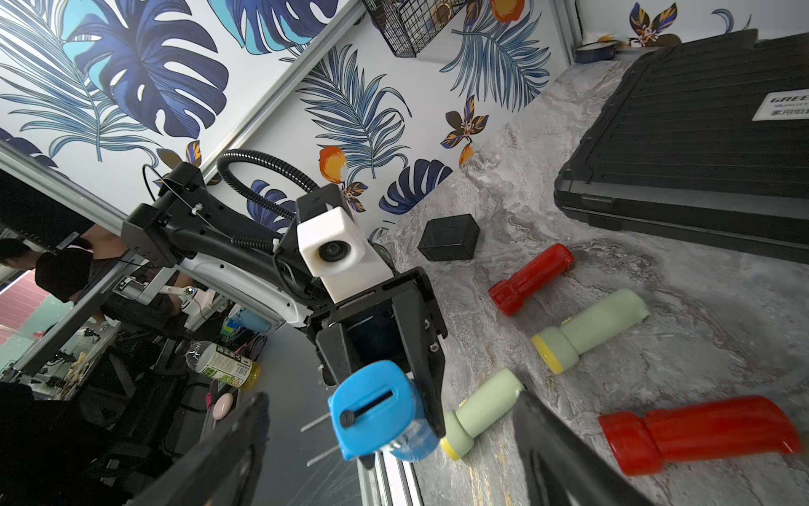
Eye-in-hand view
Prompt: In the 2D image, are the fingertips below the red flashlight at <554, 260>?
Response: Yes.

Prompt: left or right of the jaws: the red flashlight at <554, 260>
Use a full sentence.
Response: With the gripper as reference, the red flashlight at <554, 260> sits to the right.

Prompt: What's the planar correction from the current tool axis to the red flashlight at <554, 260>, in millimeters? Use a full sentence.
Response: The in-plane displacement from the gripper axis to the red flashlight at <554, 260> amounts to 227 mm to the right and 106 mm down.

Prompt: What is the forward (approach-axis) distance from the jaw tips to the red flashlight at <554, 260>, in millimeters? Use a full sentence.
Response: Depth-wise, along the approach, the red flashlight at <554, 260> lies in front of the fingers by 289 mm.

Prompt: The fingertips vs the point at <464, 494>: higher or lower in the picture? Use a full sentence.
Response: In the picture, the fingertips appear higher than the point at <464, 494>.

